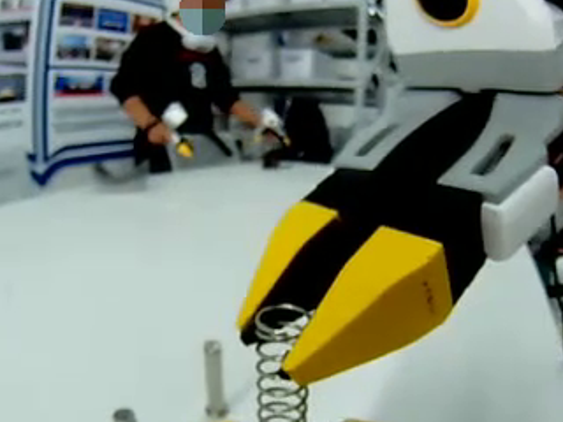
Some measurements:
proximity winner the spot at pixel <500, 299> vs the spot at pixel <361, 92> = the spot at pixel <500, 299>
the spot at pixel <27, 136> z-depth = 179 centimetres
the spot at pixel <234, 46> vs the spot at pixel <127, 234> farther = the spot at pixel <234, 46>
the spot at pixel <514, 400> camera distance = 23 centimetres
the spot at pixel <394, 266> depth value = 9 centimetres
